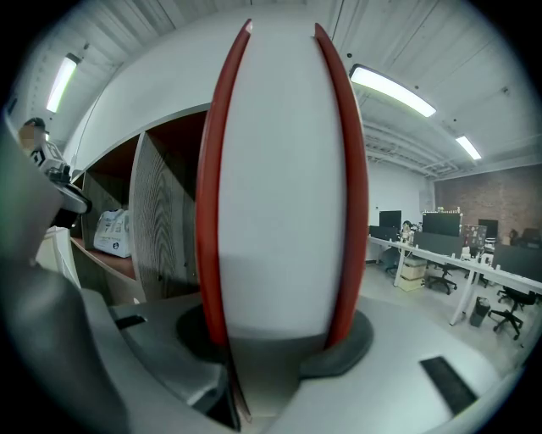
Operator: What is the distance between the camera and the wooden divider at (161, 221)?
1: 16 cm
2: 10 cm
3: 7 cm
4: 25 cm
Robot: 1
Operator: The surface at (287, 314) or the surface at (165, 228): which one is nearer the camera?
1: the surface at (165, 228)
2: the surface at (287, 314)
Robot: 2
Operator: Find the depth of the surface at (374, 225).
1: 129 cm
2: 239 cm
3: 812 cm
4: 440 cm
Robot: 2
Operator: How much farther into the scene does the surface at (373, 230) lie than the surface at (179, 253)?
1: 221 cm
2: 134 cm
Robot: 1
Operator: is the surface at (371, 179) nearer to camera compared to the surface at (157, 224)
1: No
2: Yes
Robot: 1
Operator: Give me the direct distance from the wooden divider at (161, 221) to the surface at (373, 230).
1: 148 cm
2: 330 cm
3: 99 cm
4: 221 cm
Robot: 2
